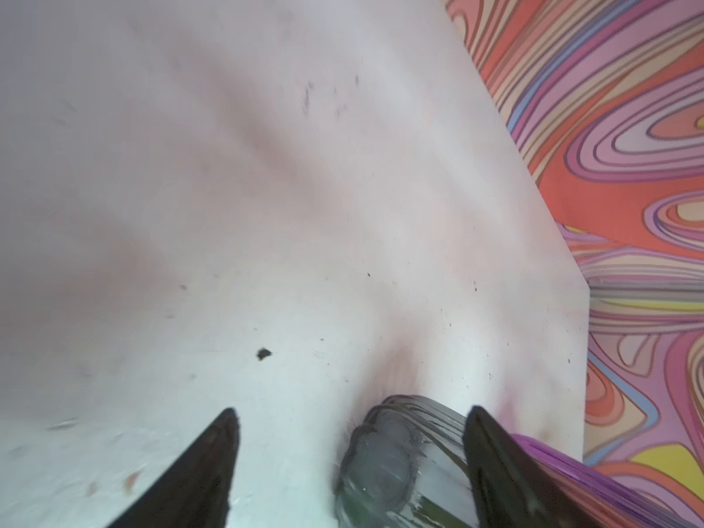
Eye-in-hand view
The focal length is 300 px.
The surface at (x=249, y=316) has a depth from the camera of 6 inches.
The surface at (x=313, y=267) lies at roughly 7 inches from the camera.
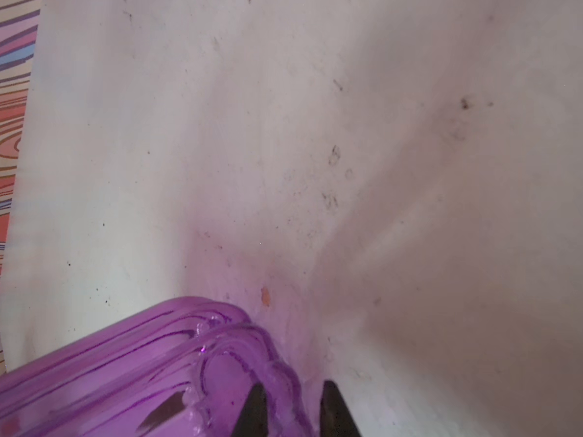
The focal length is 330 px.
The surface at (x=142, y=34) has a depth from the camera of 8 inches.
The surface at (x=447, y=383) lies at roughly 4 inches from the camera.
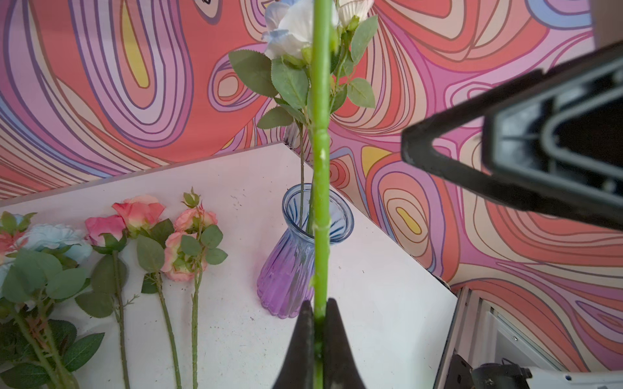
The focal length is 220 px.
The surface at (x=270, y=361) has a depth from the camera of 13 inches.
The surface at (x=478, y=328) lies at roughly 20 inches from the camera.
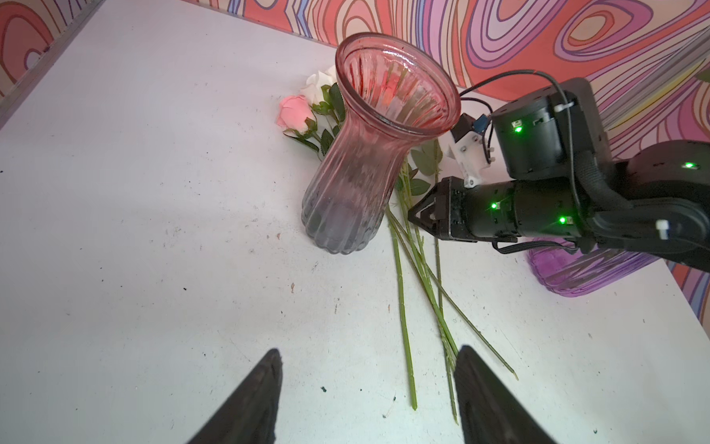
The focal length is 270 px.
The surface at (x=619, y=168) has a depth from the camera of 8 inches.
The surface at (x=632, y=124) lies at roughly 27 inches from the camera.
